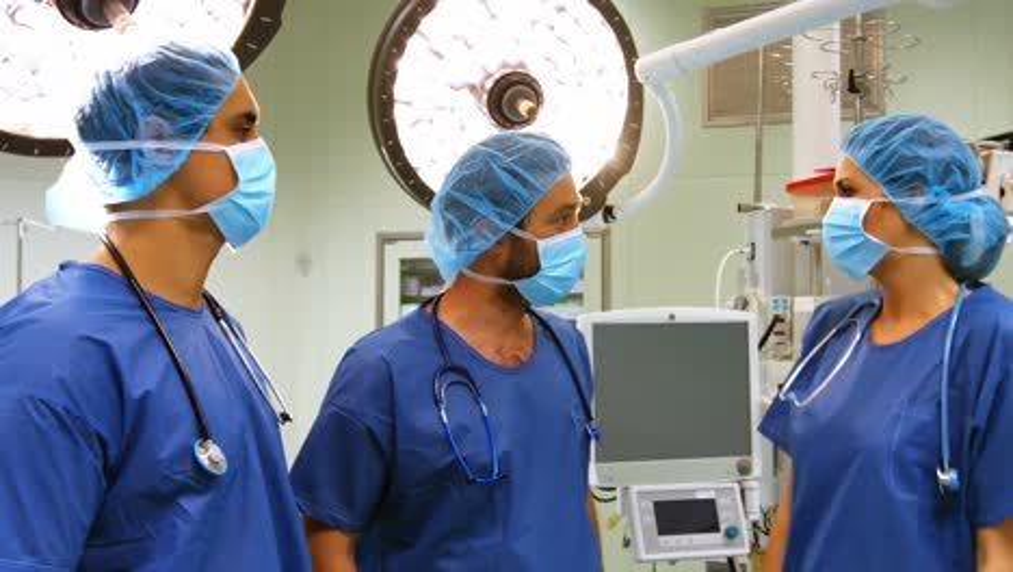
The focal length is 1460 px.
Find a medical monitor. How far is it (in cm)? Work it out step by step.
Location: (674, 395)
Opposite edges: (652, 310), (698, 482)
Apparent size = sqrt((698 - 652)^2 + (482 - 310)^2) = 178 px
True size ≈ 35.1 cm
Distance = focal length * true size / apparent size = 1460 * 35.1 / 178 = 287.9 cm
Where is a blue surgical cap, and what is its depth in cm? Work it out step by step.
Location: (141, 115)
Opposite edges: (53, 219), (213, 46)
Apparent size = sqrt((213 - 53)^2 + (219 - 46)^2) = 236 px
True size ≈ 29.3 cm
Distance = focal length * true size / apparent size = 1460 * 29.3 / 236 = 181.3 cm
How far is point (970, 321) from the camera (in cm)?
216.6
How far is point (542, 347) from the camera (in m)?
2.318
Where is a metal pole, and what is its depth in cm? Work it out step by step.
Location: (758, 131)
Opposite edges: (758, 202), (760, 46)
Apparent size = sqrt((760 - 758)^2 + (202 - 46)^2) = 156 px
True size ≈ 34.6 cm
Distance = focal length * true size / apparent size = 1460 * 34.6 / 156 = 323.8 cm
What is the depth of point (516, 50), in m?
2.413
